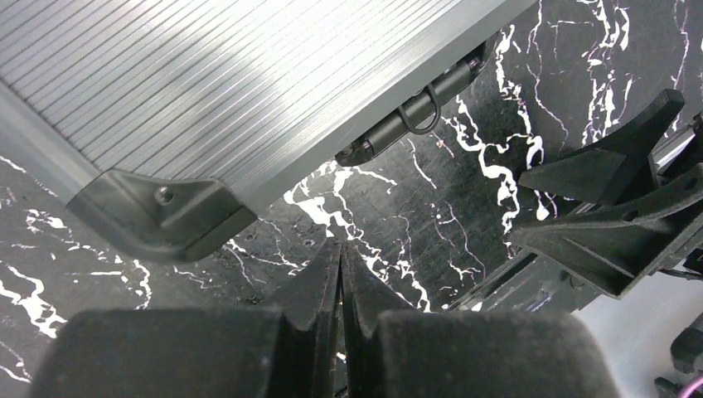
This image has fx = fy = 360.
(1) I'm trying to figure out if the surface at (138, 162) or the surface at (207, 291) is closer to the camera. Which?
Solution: The surface at (138, 162)
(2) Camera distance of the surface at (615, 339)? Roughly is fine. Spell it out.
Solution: Fifty-one centimetres
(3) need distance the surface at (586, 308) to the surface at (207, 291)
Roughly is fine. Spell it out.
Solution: Forty-five centimetres
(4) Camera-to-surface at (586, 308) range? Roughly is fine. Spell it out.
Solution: Forty-five centimetres
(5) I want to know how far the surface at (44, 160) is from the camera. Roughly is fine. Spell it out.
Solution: Twelve centimetres
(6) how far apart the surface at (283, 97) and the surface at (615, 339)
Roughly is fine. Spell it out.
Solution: Sixty centimetres
